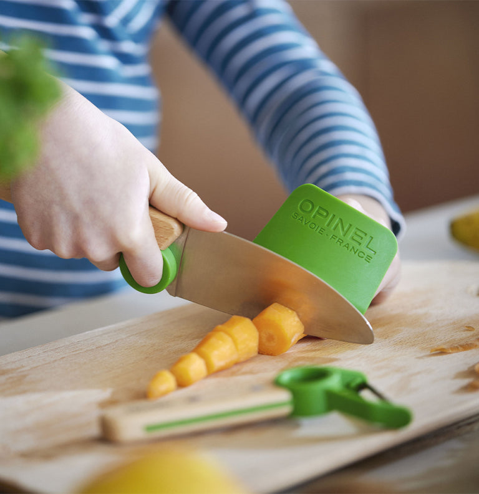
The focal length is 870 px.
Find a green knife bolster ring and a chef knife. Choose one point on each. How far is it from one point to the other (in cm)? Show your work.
Green knife bolster ring: pixel (164, 277), depth: about 45.7 cm
Chef knife: pixel (247, 280), depth: about 46.2 cm
Offset in the image plane: about 4.3 cm
Depth offset = 46.2 - 45.7 = 0.5 cm
Distance = sqrt(offset in the image plane^2 + depth offset^2) = sqrt(4.3^2 + 0.5^2) = 4.3 cm
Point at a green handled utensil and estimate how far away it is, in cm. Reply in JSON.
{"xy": [253, 406], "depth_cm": 37.2}
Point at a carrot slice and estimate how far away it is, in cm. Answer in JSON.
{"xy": [277, 329], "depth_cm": 44.5}
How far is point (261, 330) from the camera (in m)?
0.449
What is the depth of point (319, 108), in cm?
59.7
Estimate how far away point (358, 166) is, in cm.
55.4
